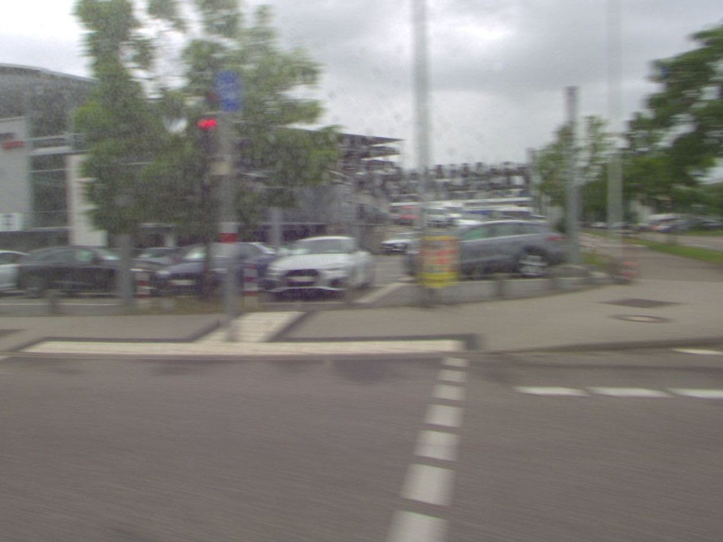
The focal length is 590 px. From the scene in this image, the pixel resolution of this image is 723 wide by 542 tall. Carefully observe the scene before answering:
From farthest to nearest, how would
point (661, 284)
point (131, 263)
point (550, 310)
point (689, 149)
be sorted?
point (689, 149) → point (661, 284) → point (131, 263) → point (550, 310)

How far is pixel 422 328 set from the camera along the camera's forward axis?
911 centimetres

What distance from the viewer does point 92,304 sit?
43.6 ft

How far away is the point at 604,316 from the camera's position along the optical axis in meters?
10.2

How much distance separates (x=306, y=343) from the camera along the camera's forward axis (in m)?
8.22

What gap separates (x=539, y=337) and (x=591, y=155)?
26475mm

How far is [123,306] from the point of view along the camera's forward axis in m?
12.7

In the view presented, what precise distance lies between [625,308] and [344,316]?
201 inches

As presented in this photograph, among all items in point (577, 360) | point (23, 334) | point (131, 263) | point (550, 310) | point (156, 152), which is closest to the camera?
point (577, 360)

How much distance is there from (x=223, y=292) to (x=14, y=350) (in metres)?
4.93

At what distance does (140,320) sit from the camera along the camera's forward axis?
32.9 ft

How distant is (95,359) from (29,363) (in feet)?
2.67

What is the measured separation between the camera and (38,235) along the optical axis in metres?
32.6

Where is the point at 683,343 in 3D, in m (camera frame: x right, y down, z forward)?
(4.06, 0.88, 8.27)

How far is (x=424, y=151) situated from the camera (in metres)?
10.7

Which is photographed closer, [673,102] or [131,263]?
[131,263]

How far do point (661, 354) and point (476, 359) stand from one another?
2308 millimetres

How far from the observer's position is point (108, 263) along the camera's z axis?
1527cm

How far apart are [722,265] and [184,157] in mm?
18536

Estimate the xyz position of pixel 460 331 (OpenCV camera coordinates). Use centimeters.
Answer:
(140, 84, 887)

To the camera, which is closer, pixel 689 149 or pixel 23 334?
pixel 23 334

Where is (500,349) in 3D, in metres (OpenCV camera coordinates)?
(1.72, 0.95, 7.85)

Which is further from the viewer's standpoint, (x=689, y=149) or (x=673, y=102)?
(x=673, y=102)
